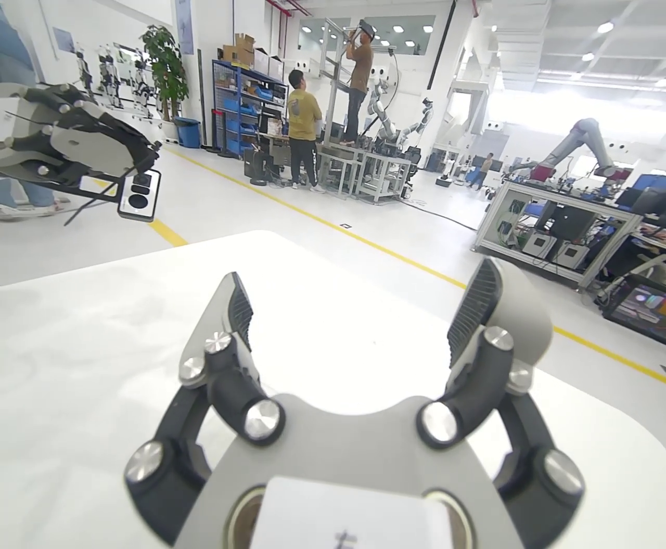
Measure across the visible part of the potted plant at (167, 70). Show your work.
Real span ≈ 54.4 cm
Opposite edges: (153, 75), (183, 66)
Span in pixels = sqrt((183 - 153)^2 + (75 - 66)^2) = 31 px
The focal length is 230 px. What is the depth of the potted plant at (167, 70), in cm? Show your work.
Depth = focal length * real span / span in pixels = 230 * 54.4 / 31 = 403.6 cm
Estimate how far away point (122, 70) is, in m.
4.672
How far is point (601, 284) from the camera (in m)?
2.454
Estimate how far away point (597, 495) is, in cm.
29.8
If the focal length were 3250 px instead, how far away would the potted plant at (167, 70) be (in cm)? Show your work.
Depth = focal length * real span / span in pixels = 3250 * 54.4 / 31 = 5703.2 cm
